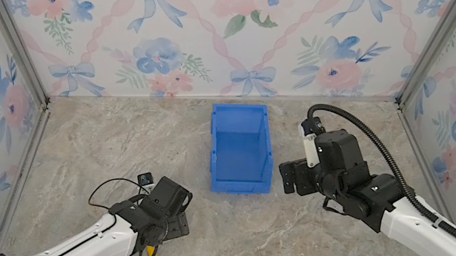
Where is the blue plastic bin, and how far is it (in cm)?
(234, 128), 111.2 cm
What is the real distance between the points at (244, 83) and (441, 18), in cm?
56.6
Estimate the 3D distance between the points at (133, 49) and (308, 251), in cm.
73.8
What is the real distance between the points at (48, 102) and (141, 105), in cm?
31.5
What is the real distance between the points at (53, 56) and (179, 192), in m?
0.684
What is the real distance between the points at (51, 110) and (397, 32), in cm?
107.1
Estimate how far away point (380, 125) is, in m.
1.164
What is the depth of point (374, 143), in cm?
55.0
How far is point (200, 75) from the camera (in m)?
1.197
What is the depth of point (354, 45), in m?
1.108
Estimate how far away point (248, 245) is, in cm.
92.0
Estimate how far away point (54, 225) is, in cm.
95.2
